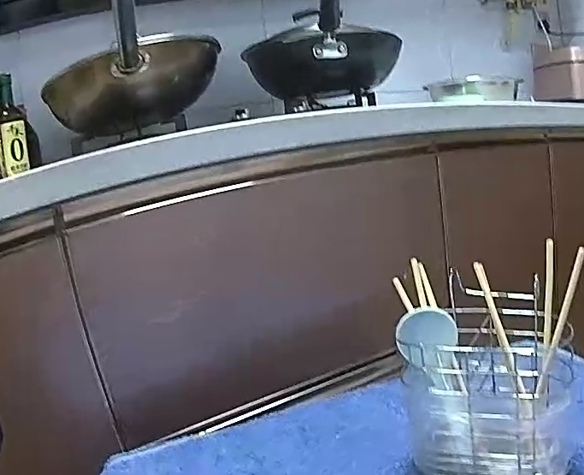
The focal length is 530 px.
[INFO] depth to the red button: can't see any red button
[INFO] distance camera to the surface at (x=330, y=344): 75.7 centimeters
[INFO] pixel of the white counter: (x=251, y=143)
[INFO] light blue spoon pixel: (x=427, y=335)
